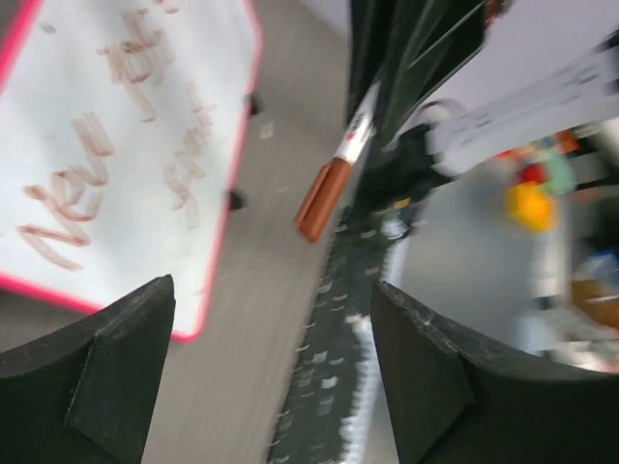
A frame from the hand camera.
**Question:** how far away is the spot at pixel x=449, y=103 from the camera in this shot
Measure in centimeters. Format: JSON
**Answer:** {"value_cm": 88.5}

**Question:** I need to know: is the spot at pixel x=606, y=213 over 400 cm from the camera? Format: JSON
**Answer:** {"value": false}

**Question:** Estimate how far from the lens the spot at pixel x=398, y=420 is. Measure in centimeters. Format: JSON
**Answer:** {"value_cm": 11.5}

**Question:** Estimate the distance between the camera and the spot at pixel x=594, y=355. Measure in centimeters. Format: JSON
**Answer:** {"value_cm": 93.0}

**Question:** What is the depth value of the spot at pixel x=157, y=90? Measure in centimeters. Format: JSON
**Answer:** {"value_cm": 33.9}

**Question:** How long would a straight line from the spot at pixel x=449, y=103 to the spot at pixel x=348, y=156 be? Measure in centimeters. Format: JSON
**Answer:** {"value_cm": 77.1}

